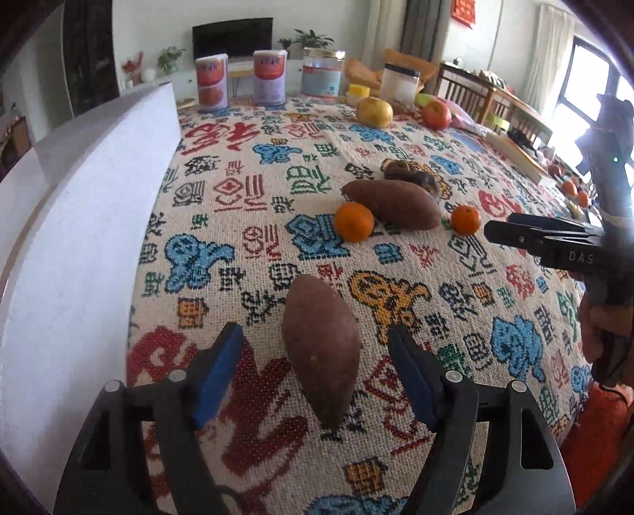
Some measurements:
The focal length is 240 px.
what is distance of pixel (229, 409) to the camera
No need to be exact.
roughly 111 mm
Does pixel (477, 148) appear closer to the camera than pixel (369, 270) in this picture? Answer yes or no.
no
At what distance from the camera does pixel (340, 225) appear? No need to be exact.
roughly 186 mm
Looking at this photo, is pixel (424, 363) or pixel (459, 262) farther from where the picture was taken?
pixel (459, 262)
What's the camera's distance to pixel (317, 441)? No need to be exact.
roughly 105 mm
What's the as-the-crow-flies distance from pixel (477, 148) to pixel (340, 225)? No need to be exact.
roughly 460 mm
